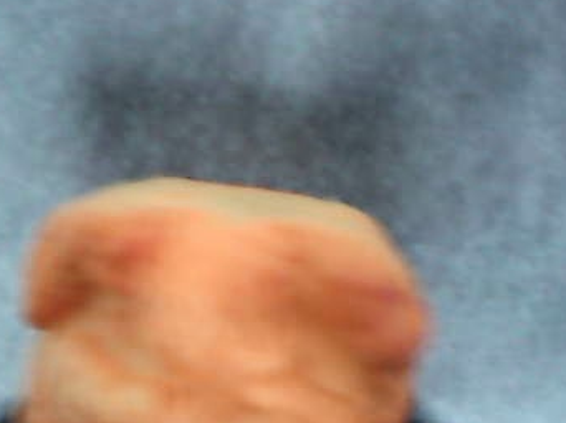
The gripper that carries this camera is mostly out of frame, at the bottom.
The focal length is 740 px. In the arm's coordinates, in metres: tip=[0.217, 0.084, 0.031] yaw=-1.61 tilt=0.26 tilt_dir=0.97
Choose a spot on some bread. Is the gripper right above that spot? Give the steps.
Bread: at (214, 408)
Going straight down, the gripper lands at: (209, 419)
Error right in the picture ≈ 0.007 m
Error up in the picture ≈ 0.020 m
Picture right, in the arm's axes = (cos(yaw), sin(yaw)) = (cos(-1.61), sin(-1.61)) = (-0.039, -0.999)
Picture up, in the arm's axes = (-sin(yaw), cos(yaw)) = (0.999, -0.039)
Move = error right · picture right + error up · picture up = 0.007 · (-0.039, -0.999) + 0.020 · (0.999, -0.039) = (0.020, -0.008) m
New position = tip + move = (0.217, 0.084) + (0.020, -0.008) = (0.237, 0.076) m
Length of the move = √(0.020² + (-0.008)²) = 0.022 m
Lined up (within 0.02 m)? 0.022 ≥ 0.02, so no
